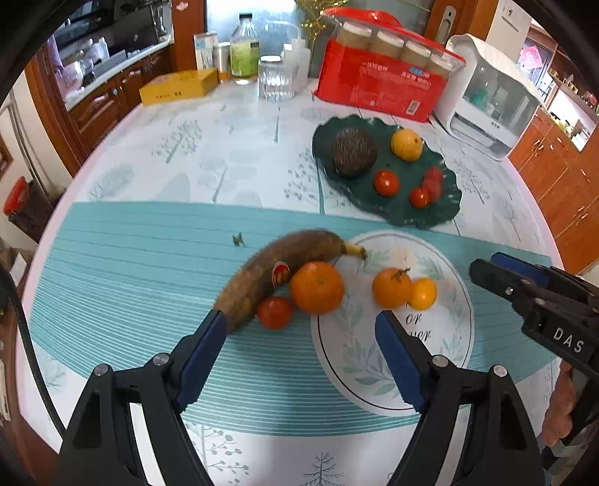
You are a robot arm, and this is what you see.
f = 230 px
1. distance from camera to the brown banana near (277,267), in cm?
I'd say 19.0 cm.
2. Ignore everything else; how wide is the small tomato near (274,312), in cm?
3.0 cm, roughly.
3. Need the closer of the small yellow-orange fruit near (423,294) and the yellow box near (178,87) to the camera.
Pretty sure it's the small yellow-orange fruit.
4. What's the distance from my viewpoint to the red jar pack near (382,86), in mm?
Roughly 362 mm.
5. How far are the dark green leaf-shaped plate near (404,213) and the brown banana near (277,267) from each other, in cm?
It's about 18.2 cm.
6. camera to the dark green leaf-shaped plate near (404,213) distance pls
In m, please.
I'd estimate 0.268 m.
